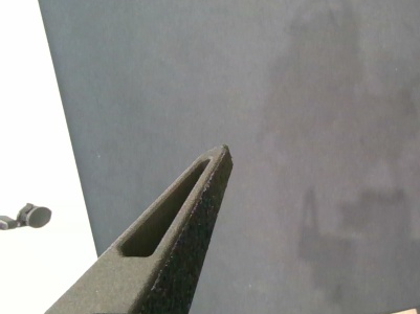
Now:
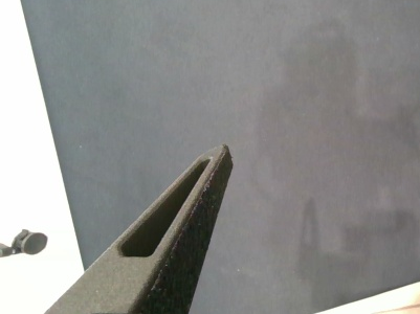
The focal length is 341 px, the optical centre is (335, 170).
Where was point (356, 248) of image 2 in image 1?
[363, 273]
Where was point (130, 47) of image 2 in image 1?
[149, 60]
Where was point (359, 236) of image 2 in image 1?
[367, 261]
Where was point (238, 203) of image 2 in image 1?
[252, 222]
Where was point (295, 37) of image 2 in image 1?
[315, 61]
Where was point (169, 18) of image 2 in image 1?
[188, 32]
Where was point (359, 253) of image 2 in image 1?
[366, 278]
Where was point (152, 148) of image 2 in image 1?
[169, 163]
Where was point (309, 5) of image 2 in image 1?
[330, 30]
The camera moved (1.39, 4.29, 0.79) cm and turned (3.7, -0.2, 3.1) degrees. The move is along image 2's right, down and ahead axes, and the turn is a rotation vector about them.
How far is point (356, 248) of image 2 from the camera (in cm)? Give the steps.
In image 1: (363, 273)
Lens distortion: small
With the camera's turn undone = (363, 273) rotated by (-3.7, 0.2, -3.1) degrees = (371, 296)
Parallax in y = 296 - 248 = 48 px
Pixels from centre = 296 - 170 = 126 px
Depth = (focal length × move down - pixels from centre × move ahead) / parallax = (341 × 4.29 - 126 × 0.79) / 48 = (1462.89 - 99.54) / 48 = 1363.35 / 48 = 28.4 cm
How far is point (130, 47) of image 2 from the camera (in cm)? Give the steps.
In image 1: (149, 60)
Lens distortion: small
With the camera's turn undone = (149, 60) rotated by (-3.7, 0.2, -3.1) degrees = (149, 94)
Parallax in y = 94 - 47 = 47 px
Pixels from centre = 94 - 170 = -76 px
Depth = (focal length × move down - pixels from centre × move ahead) / parallax = (341 × 4.29 - (-76) × 0.79) / 47 = (1462.89 - (-60.04)) / 47 = 1522.93 / 47 = 32.4 cm
